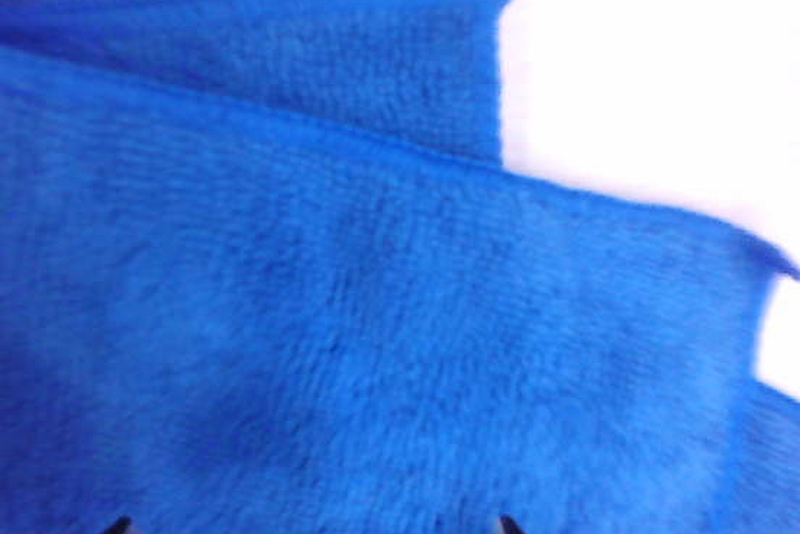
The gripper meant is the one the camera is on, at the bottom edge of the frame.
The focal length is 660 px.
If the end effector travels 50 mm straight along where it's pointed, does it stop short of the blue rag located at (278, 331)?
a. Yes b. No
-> b
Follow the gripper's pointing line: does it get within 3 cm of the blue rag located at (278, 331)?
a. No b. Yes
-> b
